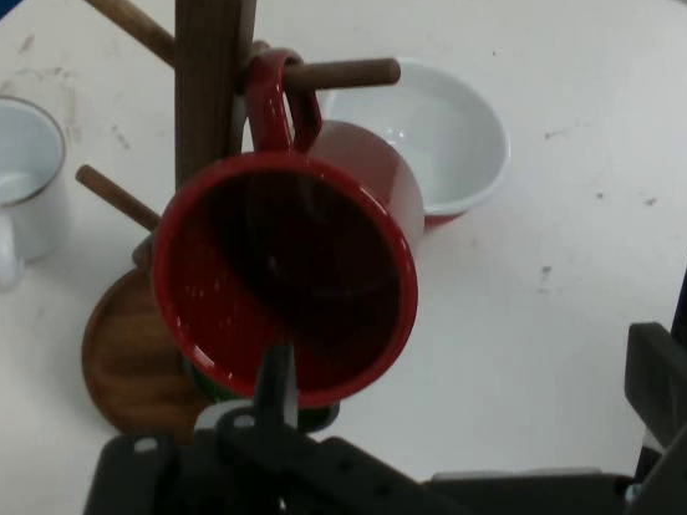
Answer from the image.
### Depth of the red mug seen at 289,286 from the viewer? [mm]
It's 361 millimeters away.

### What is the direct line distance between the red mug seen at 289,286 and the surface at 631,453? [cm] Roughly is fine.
It's about 32 centimeters.

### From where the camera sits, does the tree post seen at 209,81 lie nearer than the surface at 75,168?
yes

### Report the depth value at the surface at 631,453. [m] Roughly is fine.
Looks like 0.54 meters.

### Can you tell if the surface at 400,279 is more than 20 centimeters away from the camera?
yes

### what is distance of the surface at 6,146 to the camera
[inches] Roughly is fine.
20 inches from the camera.

